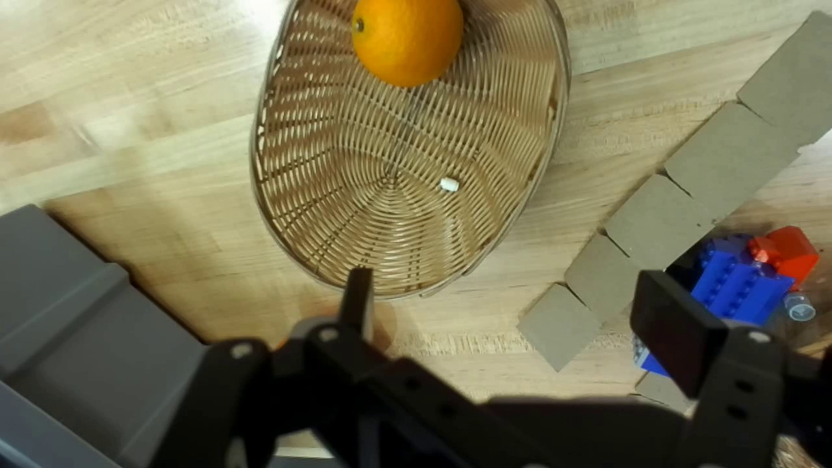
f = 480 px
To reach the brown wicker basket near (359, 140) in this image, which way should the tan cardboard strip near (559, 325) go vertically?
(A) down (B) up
(B)
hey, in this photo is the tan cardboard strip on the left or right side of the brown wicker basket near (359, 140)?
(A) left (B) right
(B)
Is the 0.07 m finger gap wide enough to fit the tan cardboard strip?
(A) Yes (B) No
(A)
